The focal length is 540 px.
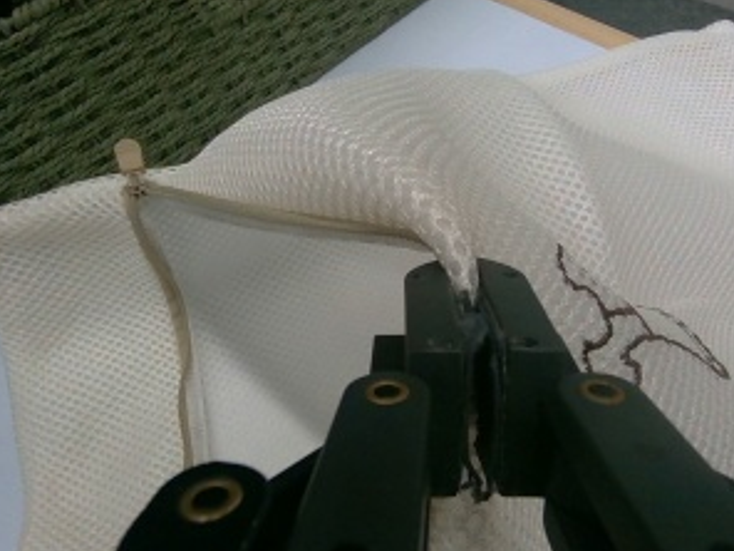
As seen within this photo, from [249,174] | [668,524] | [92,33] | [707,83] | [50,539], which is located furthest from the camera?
[707,83]

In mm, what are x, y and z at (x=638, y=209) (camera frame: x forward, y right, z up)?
(269, 142, 34)

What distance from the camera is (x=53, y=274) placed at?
24.3cm

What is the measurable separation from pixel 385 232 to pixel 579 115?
0.752 ft

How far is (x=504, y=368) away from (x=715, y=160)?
0.282 meters

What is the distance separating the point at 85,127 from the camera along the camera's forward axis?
0.287 m

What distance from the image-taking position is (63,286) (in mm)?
246

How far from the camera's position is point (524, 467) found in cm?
7.6

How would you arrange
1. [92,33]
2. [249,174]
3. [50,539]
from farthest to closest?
[92,33]
[50,539]
[249,174]

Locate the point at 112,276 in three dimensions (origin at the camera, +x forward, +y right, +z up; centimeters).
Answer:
(24.8, -11.1, -0.1)

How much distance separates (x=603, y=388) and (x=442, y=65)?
0.330m

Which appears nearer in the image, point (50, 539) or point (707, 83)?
point (50, 539)

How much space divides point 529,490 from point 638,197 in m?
0.243

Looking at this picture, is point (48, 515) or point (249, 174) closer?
point (249, 174)

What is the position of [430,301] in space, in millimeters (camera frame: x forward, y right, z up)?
(92, 11, -4)

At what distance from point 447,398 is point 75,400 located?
9.09 inches

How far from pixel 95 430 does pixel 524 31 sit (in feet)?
1.160

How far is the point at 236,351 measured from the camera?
10.24 inches

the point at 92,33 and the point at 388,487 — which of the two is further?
the point at 92,33

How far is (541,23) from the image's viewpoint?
370 millimetres

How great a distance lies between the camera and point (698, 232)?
25.8 cm

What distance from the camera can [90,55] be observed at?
270 mm

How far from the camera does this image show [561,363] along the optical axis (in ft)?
0.247
